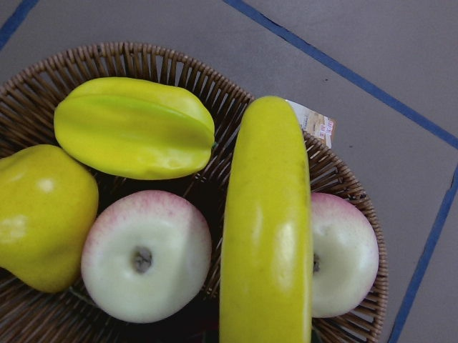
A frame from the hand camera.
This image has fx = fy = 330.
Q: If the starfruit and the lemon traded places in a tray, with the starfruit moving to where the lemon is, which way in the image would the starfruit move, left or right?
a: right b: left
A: b: left
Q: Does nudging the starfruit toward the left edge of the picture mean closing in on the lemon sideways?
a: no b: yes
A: b: yes
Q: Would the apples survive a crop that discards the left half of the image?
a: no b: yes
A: a: no
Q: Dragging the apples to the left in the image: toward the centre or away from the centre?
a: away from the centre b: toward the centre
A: a: away from the centre
